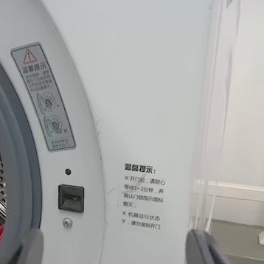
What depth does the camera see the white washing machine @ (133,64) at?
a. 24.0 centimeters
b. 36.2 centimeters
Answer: a
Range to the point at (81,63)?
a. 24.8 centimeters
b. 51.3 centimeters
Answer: a
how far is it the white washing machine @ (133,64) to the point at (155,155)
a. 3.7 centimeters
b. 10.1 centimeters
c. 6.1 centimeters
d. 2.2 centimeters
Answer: c
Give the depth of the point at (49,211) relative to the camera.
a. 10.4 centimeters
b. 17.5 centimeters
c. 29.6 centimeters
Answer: c
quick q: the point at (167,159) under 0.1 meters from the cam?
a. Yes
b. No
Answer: b
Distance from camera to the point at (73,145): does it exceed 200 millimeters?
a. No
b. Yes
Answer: b
